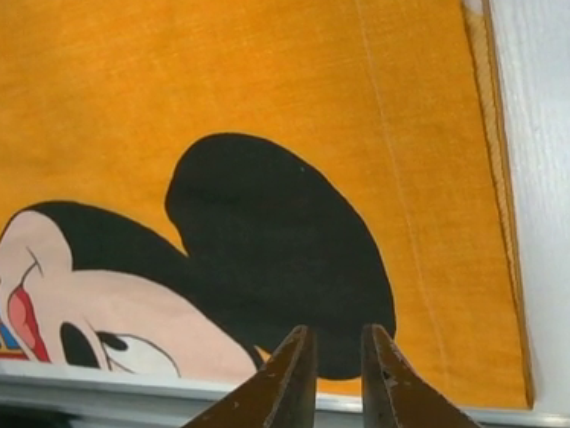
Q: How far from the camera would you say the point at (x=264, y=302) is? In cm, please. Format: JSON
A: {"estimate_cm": 36.9}
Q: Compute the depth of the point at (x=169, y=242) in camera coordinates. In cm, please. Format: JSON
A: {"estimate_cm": 38.9}
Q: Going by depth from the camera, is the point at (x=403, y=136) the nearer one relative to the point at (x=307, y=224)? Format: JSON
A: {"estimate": true}
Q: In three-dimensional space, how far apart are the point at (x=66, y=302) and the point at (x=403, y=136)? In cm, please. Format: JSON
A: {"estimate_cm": 31.6}
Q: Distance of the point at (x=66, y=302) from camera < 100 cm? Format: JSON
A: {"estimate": true}
